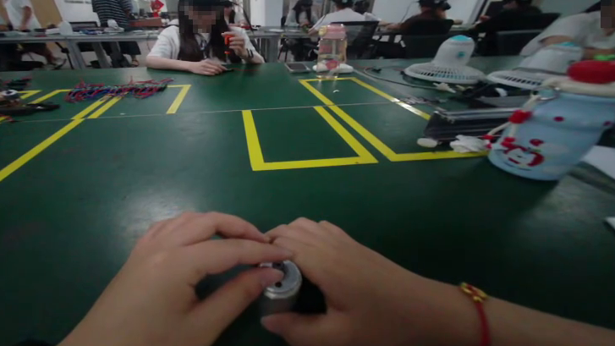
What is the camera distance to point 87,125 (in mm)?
455

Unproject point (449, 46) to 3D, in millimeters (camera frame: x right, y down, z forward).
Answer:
(435, -520, 804)

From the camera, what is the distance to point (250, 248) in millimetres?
185

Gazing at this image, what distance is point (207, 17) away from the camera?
971mm

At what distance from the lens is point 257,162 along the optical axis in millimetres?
395

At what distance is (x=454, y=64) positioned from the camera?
813mm

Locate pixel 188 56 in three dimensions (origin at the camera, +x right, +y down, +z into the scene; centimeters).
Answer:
(-51.8, -66.6, 94.5)

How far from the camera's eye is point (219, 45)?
1005 millimetres

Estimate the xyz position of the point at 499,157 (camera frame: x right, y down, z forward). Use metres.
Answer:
(0.261, -0.038, 0.436)

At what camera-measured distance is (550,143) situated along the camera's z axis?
1.253 ft

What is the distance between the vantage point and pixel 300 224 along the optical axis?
0.895 ft

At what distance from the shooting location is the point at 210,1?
796 millimetres

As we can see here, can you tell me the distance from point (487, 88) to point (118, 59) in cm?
430.5
